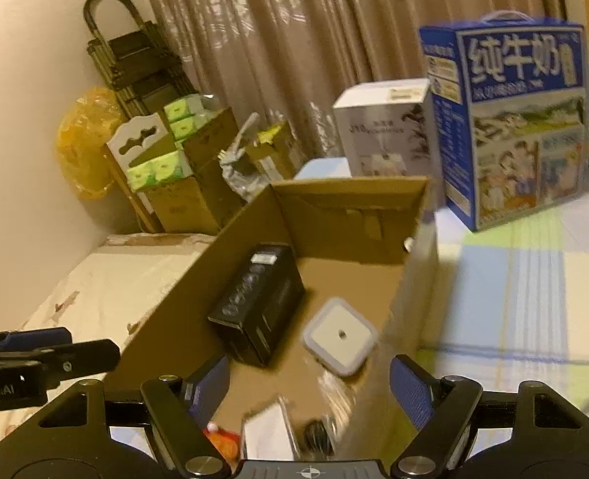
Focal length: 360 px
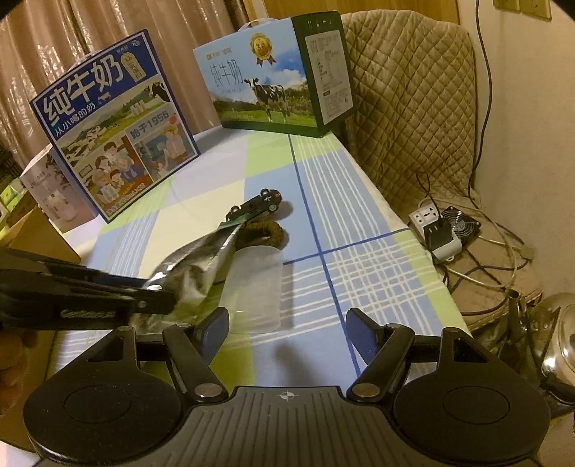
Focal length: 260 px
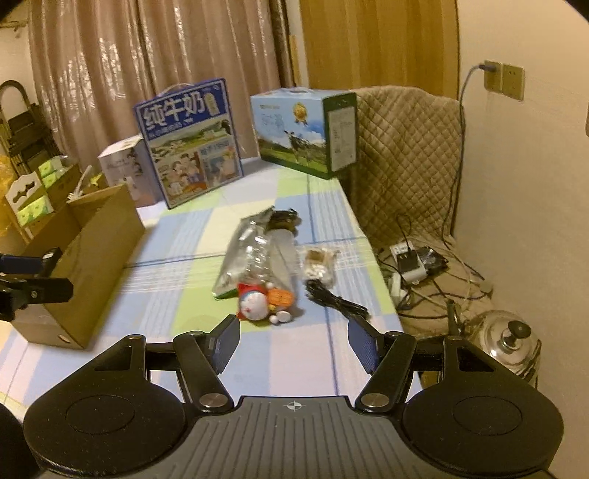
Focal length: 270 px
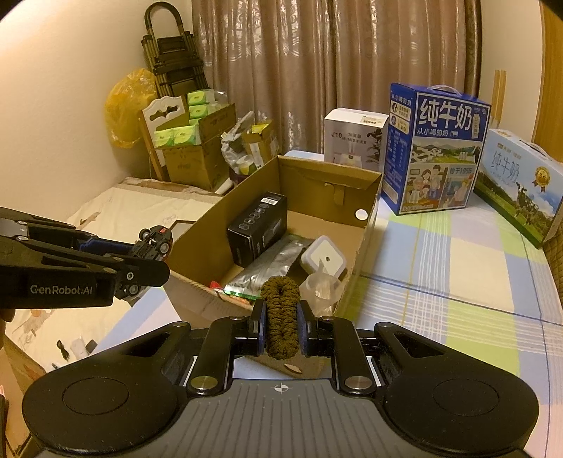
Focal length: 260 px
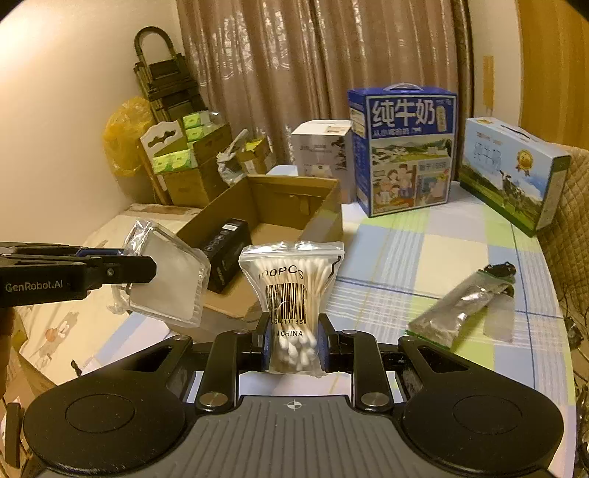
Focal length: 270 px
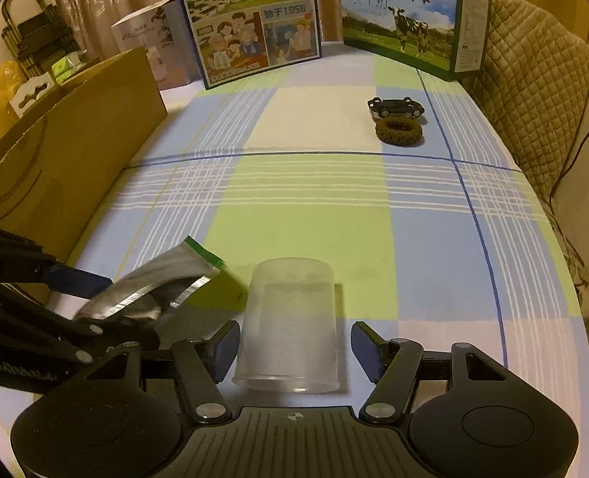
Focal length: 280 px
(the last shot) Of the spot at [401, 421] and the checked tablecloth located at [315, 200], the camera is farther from the checked tablecloth located at [315, 200].
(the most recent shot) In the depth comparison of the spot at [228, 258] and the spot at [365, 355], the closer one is the spot at [365, 355].
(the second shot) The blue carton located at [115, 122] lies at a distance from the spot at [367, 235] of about 16.7 in.
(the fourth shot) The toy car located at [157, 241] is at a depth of 7.3 in.
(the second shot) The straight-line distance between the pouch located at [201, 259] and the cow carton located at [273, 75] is 12.7 in.
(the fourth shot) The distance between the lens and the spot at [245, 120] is 48.4 in.
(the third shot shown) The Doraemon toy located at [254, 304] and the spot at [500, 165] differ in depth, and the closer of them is the Doraemon toy located at [254, 304].
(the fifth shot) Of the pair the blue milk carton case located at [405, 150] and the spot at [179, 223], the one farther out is the spot at [179, 223].
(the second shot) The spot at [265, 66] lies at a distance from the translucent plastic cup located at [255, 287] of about 13.6 in.
